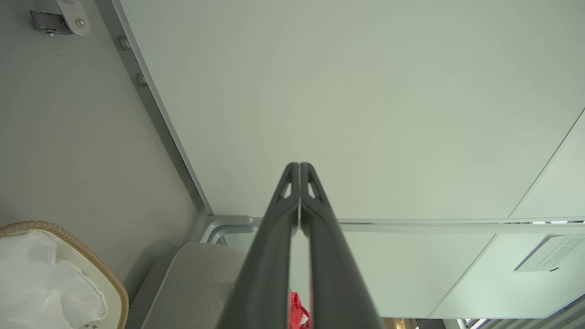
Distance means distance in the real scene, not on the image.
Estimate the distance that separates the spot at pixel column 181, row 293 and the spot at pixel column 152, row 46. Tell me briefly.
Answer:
roughly 24.5 in
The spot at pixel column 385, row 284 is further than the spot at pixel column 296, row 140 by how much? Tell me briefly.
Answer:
Estimated 15.1 in.
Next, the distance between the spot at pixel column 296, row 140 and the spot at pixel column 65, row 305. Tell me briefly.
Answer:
My estimate is 23.2 in.
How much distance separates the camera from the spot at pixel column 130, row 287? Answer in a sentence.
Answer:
The camera is 21.9 in from the spot at pixel column 130, row 287.
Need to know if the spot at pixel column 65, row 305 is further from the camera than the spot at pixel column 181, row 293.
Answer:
no
